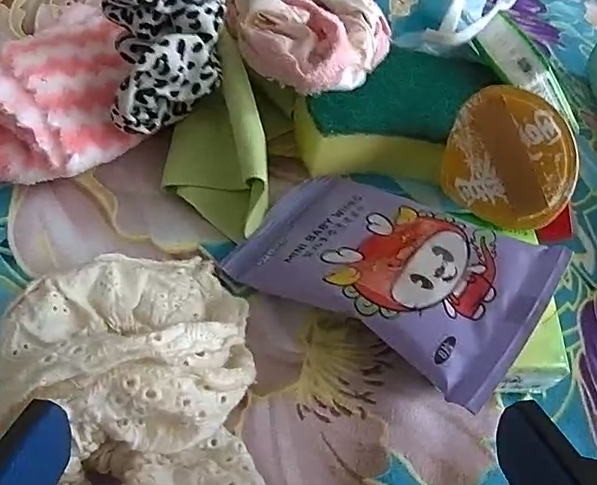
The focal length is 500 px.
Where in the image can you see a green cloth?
[226, 156]

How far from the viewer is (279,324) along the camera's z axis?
0.564 ft

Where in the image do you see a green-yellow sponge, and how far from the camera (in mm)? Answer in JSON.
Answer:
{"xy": [365, 123], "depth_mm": 184}

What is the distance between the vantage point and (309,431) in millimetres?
150

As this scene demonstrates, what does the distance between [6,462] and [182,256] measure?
11.5 cm

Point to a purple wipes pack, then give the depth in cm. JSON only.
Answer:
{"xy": [406, 287], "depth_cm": 14.4}

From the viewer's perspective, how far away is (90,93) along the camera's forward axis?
0.182 m

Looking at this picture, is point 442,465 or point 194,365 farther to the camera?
point 442,465

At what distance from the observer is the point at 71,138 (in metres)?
0.171

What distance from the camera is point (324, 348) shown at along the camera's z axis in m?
0.169

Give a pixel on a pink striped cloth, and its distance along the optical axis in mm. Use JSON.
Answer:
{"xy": [14, 107], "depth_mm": 163}

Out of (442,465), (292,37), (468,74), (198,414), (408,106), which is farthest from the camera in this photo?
(468,74)

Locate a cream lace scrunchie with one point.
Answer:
(136, 426)

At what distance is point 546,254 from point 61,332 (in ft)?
0.491

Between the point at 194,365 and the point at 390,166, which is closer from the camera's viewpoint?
the point at 194,365

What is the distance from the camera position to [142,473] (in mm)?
111

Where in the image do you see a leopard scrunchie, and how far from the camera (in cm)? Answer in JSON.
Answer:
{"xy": [161, 25], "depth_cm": 17.4}

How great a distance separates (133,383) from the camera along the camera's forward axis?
0.367 feet

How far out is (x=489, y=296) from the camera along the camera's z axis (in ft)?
0.463

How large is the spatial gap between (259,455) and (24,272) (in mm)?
110

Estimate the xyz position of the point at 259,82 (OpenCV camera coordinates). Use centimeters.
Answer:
(-1.6, -6.6, 20.1)

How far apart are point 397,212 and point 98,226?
4.49 inches

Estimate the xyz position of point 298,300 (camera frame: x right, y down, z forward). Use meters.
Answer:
(0.000, 0.019, 0.163)
